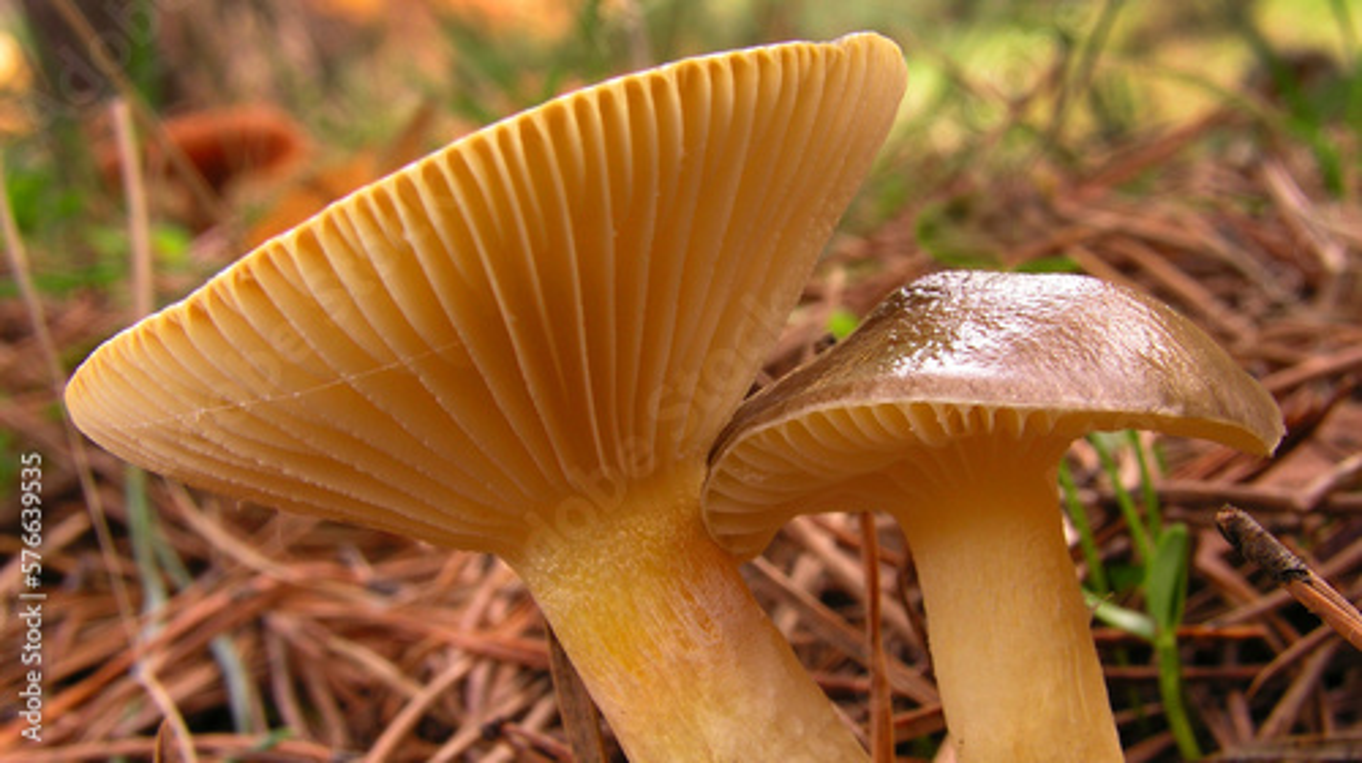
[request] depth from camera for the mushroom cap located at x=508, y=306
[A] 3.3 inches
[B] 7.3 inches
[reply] [A]
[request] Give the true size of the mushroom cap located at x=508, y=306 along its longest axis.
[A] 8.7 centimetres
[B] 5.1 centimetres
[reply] [B]
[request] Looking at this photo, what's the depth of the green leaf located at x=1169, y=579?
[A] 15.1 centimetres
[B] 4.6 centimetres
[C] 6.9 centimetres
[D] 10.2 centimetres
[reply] [D]
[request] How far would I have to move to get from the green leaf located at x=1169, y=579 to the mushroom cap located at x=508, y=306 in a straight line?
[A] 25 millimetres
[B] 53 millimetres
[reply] [B]
